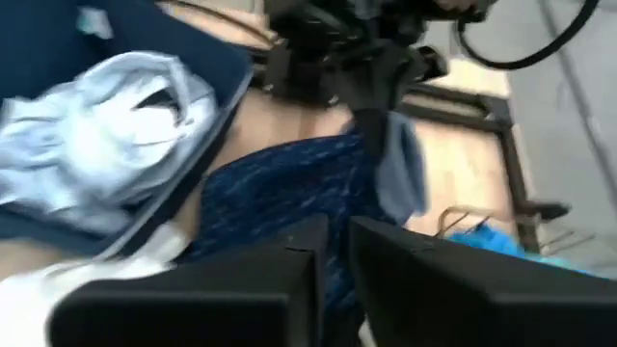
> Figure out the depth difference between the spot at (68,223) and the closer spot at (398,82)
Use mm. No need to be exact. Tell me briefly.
Close to 80 millimeters.
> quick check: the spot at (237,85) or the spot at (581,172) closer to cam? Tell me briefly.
That's the spot at (237,85).
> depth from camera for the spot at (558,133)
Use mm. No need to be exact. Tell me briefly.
1859 millimeters from the camera.
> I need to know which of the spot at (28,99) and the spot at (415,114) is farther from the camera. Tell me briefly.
Probably the spot at (415,114).
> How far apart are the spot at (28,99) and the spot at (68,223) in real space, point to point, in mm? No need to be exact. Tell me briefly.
Close to 203 millimeters.
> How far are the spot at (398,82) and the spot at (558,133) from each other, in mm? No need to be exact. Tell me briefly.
Roughly 2172 millimeters in a straight line.
